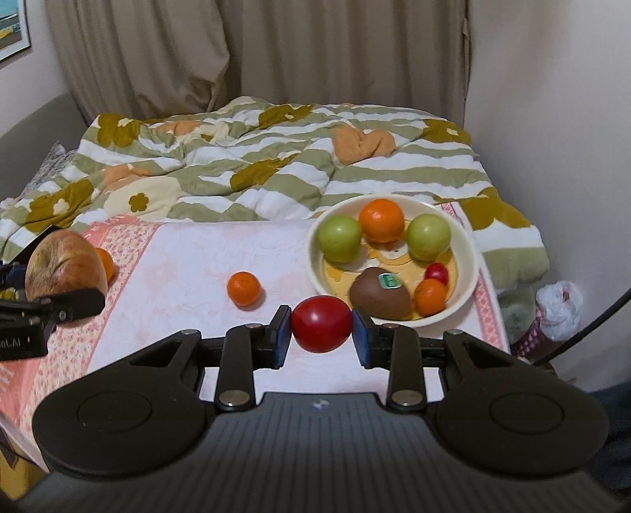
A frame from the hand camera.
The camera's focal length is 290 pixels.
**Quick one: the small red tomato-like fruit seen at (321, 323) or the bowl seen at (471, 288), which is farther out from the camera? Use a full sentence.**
Between the bowl seen at (471, 288) and the small red tomato-like fruit seen at (321, 323), the object deeper in the scene is the bowl.

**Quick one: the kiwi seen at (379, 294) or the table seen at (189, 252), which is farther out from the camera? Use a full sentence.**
Between the table seen at (189, 252) and the kiwi seen at (379, 294), the object deeper in the scene is the table.

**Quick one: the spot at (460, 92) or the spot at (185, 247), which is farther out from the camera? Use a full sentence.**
Between the spot at (185, 247) and the spot at (460, 92), the object deeper in the scene is the spot at (460, 92).

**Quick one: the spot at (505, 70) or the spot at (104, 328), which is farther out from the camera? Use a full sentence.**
Between the spot at (104, 328) and the spot at (505, 70), the object deeper in the scene is the spot at (505, 70).

